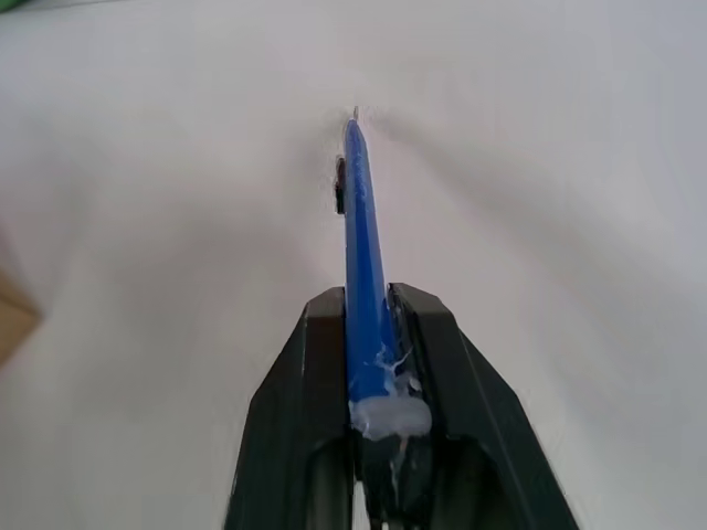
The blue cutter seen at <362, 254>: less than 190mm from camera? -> yes
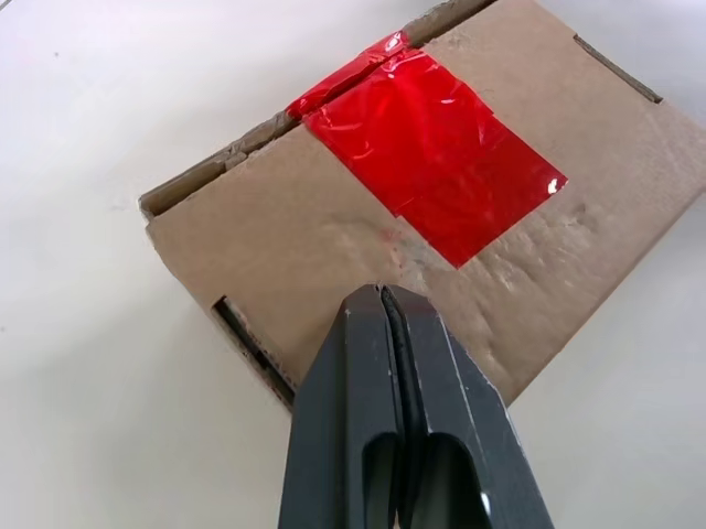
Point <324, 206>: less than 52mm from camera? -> no
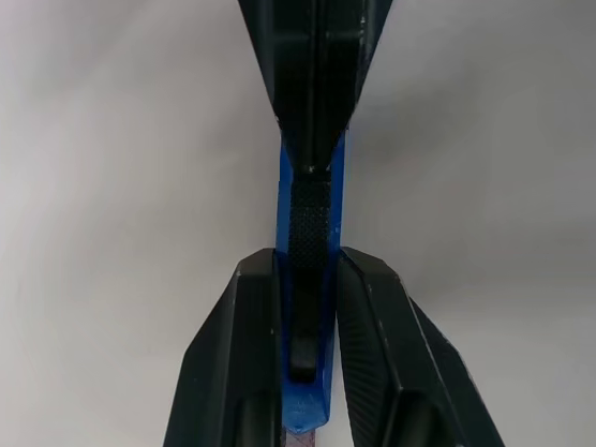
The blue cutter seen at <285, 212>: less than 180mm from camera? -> yes
